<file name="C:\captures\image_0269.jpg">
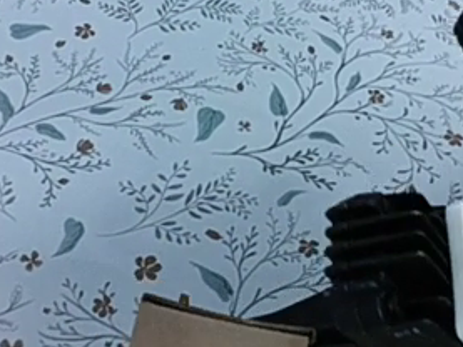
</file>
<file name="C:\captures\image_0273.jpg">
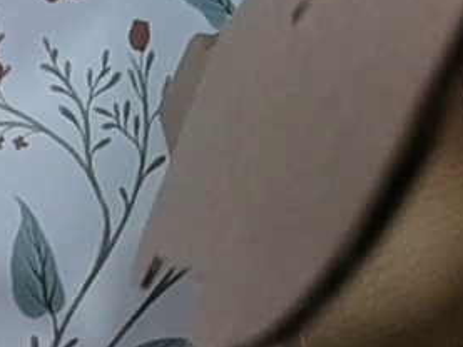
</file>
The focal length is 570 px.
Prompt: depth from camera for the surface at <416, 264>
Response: ~0.172 metres.

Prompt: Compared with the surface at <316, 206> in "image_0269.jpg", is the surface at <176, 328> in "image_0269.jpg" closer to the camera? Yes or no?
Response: Yes.

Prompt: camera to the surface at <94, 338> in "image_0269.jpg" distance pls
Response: ~0.303 metres.

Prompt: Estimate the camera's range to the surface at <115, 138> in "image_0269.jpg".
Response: ~0.379 metres.

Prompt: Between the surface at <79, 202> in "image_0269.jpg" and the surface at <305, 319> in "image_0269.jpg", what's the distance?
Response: ~0.191 metres.

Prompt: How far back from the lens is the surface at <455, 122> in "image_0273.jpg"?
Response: ~0.182 metres.

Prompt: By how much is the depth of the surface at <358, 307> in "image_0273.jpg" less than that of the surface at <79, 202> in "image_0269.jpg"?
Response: 0.181 metres.

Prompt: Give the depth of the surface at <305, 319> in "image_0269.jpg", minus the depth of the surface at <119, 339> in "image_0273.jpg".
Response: 0.052 metres.

